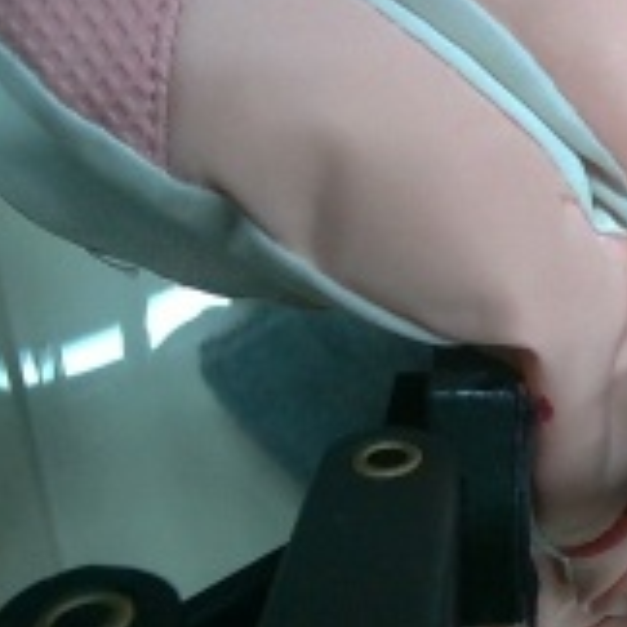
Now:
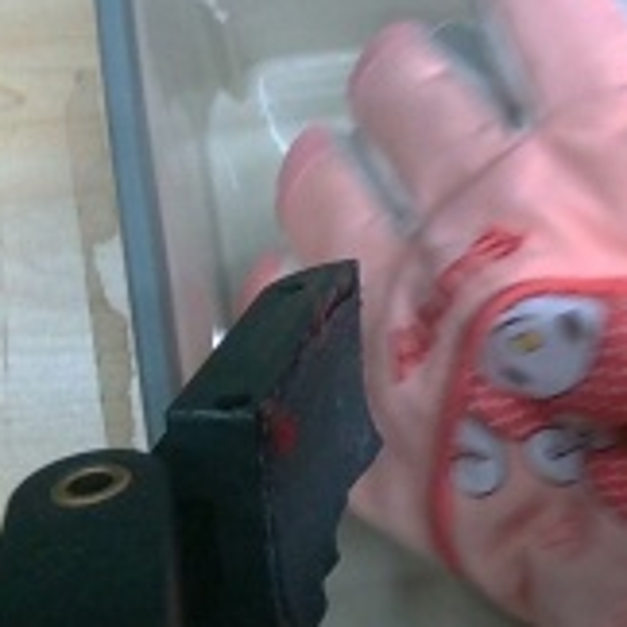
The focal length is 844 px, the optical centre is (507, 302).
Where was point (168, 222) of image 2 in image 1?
out of view
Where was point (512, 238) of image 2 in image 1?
hidden
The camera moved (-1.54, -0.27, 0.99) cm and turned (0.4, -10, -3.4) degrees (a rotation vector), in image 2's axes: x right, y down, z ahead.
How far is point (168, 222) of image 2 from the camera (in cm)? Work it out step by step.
Same point in image 1: out of view, so can't triangulate
Depth: about 14.7 cm
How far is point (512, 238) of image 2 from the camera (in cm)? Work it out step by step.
Same point in image 1: hidden, so can't triangulate
Depth: about 12.1 cm
